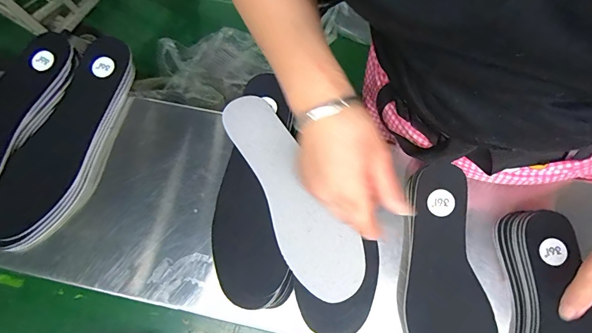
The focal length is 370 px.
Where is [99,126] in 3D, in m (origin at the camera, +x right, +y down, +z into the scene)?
(-0.233, -0.047, 0.473)

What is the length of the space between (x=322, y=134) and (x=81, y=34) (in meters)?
1.53

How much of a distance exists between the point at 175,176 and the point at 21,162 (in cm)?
18.1

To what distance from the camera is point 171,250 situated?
1.412ft

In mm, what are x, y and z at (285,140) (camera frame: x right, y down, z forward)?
(-11, -27, 405)

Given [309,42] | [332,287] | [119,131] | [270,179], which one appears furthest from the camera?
[119,131]

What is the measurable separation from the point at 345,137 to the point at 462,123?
0.10 metres

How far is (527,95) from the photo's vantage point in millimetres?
219

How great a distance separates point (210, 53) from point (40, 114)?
74.2 cm

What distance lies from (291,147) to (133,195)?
0.20 meters

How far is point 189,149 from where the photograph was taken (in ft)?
1.55

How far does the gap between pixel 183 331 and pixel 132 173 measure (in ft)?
0.65

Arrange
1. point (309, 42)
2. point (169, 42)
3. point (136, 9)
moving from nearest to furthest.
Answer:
1. point (309, 42)
2. point (169, 42)
3. point (136, 9)

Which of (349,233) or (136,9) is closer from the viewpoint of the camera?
(349,233)

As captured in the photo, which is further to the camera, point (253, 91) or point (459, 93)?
point (253, 91)

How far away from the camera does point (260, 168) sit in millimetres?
396

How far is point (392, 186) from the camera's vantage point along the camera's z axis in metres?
0.29

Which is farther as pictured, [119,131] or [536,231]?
[119,131]

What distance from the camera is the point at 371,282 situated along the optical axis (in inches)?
14.09

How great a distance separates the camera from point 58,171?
473mm

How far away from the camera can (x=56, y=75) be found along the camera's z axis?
0.50 m

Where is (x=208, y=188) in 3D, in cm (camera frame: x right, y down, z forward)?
(-10.1, 2.7, 44.9)

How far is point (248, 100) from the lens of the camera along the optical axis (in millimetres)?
426
